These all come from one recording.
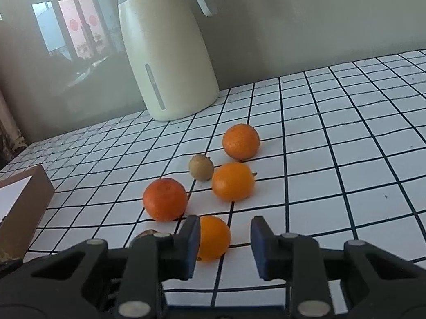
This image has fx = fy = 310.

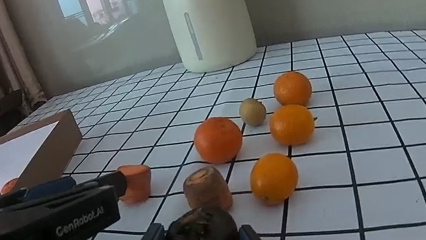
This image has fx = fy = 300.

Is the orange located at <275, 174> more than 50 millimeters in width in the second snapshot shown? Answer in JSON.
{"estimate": false}
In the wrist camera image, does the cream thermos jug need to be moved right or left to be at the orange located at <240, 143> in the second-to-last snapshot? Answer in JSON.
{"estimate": "right"}
